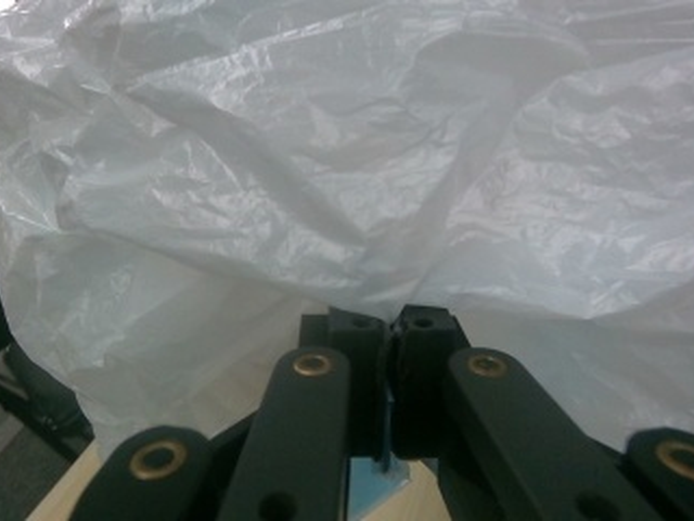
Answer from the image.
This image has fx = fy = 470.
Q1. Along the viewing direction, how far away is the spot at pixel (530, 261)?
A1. 3.9 in

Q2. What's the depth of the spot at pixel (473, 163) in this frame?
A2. 4.0 in

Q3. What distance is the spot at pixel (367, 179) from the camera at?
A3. 3.9 in

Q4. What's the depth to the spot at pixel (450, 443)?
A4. 3.0 in

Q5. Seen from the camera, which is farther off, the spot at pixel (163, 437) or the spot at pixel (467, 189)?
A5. the spot at pixel (467, 189)

